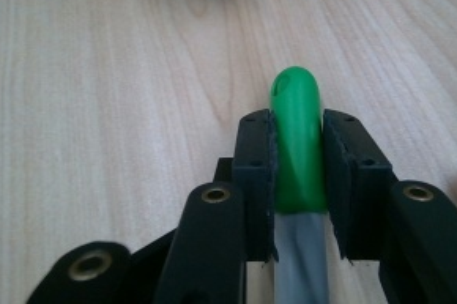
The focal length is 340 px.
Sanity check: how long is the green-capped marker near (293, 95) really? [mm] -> 39 millimeters.
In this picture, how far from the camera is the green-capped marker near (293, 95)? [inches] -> 3.6 inches.
